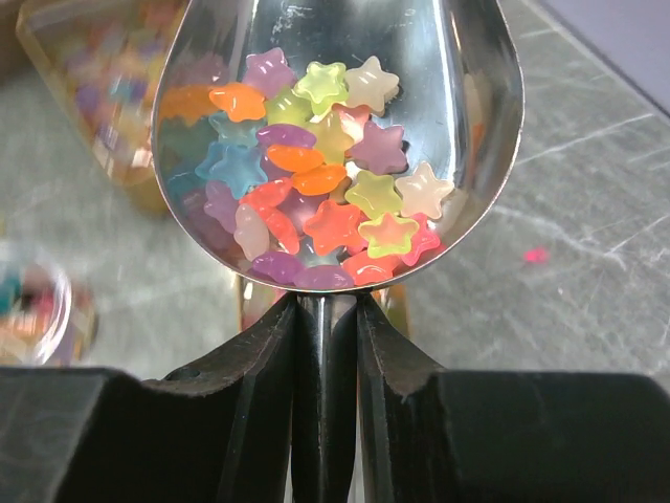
Q: Let me know the depth of the shiny metal scoop @ (461, 94). Reply in plain English.
A: The depth at the shiny metal scoop @ (461, 94) is 5.4 inches.
Q: I'm trying to figure out if the spot at pixel (273, 329) or the spot at pixel (423, 202) is closer to the camera. Which? Reply in plain English.
A: Between the spot at pixel (273, 329) and the spot at pixel (423, 202), the one closer to the camera is the spot at pixel (273, 329).
Q: Tell me whether the spot at pixel (380, 212) is closer to the camera than the spot at pixel (489, 308).
A: Yes.
Q: Compute the depth of the spot at pixel (191, 369) in camera coordinates. Reply in plain English.
A: The picture puts the spot at pixel (191, 369) at a depth of 3.1 inches.
Q: nearer the camera? the spot at pixel (374, 178) or the spot at pixel (228, 485)
Reply in plain English.
A: Between the spot at pixel (374, 178) and the spot at pixel (228, 485), the one that comes first in depth is the spot at pixel (228, 485).
